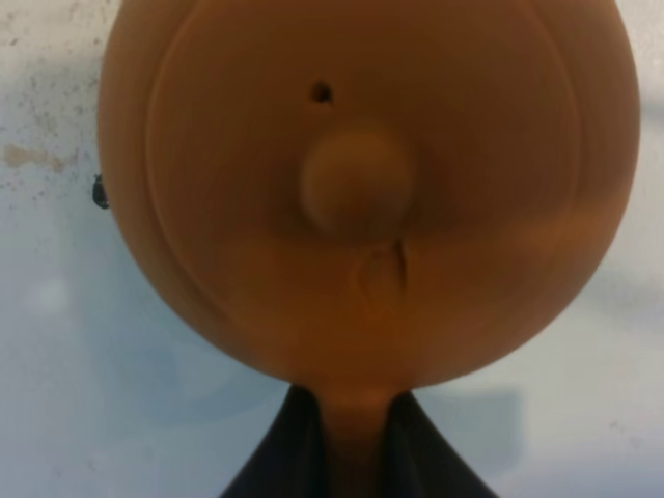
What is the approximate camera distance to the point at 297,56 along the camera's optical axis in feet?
0.28

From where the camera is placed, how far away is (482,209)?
92 mm

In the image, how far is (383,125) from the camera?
0.09m

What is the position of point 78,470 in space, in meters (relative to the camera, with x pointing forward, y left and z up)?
(0.177, 0.072, -0.061)

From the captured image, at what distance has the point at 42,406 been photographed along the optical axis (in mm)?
173

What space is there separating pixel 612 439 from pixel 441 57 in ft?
0.39

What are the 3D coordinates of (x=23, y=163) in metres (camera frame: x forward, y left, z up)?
(0.154, 0.076, 0.022)

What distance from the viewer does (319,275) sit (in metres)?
0.10

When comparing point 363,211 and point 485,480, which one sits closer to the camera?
point 363,211

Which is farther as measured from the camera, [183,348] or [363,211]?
[183,348]

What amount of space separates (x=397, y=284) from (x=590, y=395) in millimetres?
90

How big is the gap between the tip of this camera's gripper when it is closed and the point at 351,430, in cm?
2.3

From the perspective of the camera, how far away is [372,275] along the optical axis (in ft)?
0.31

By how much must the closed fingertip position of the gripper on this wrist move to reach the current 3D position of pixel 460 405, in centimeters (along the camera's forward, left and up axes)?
(4.0, -2.8, -0.9)

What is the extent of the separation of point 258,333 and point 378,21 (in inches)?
1.96

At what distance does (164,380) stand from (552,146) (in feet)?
0.39

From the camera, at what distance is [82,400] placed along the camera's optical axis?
17.1cm

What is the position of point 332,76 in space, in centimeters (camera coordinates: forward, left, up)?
(8.7, 0.1, 2.4)

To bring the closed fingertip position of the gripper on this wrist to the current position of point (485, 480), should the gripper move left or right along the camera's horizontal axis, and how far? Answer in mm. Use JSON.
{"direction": "right", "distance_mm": 36}

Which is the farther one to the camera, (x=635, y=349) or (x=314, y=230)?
(x=635, y=349)

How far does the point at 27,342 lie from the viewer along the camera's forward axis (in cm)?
16.8

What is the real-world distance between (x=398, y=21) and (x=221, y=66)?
2.5 centimetres

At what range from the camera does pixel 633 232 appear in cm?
14.8

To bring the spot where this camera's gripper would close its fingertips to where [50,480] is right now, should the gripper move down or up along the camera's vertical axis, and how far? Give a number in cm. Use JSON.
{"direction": "down", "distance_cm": 3.4}

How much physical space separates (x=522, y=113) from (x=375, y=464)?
0.196ft
